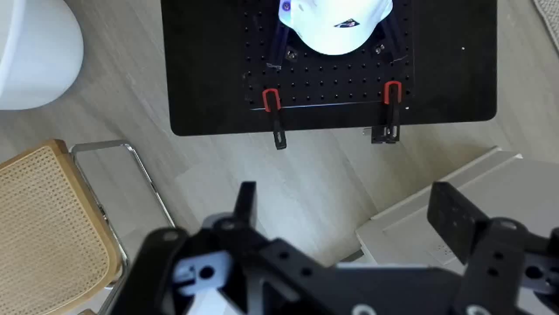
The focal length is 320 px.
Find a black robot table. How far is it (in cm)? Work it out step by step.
Pixel: (205, 87)
Edge pixels: (166, 74), (496, 74)
Size in pixels = 496 - 166 = 330 px
True size: about 60.4 cm
Distance from the camera = focal length * true size / size in pixels = 320 * 60.4 / 330 = 58.6 cm
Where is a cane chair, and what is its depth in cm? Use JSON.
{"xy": [48, 236], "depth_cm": 95.7}
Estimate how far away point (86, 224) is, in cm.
95.2
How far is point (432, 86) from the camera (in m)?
0.581
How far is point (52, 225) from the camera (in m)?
0.955
